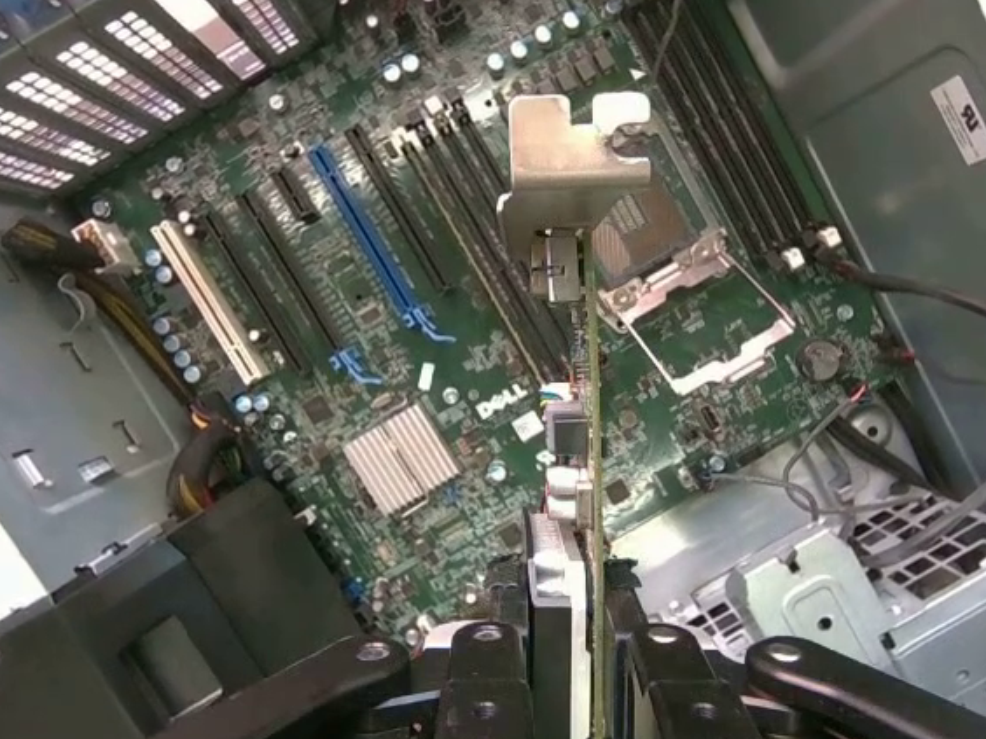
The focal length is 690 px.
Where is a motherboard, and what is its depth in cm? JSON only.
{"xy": [331, 282], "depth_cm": 33.9}
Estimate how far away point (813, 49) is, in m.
0.295
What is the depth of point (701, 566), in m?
0.376
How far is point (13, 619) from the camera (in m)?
0.203
